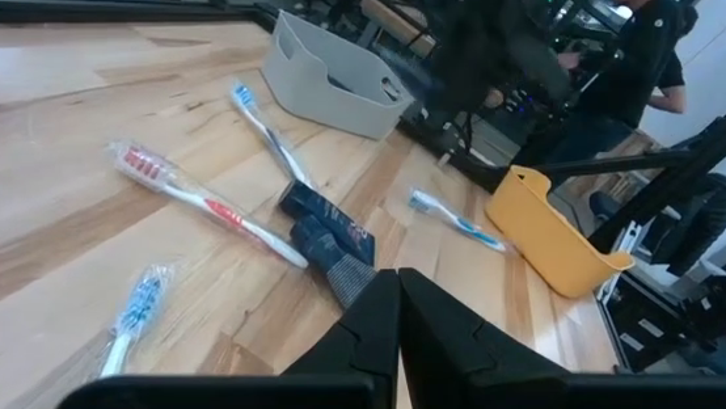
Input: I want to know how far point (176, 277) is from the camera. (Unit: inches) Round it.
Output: 11 in
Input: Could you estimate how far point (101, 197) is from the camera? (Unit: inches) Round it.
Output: 11 in
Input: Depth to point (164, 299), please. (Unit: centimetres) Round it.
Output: 25 cm
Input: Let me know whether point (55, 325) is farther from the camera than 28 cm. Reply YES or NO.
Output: NO
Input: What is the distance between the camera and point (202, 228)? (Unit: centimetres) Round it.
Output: 32 cm
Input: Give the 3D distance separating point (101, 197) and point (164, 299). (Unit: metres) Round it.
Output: 0.09 m
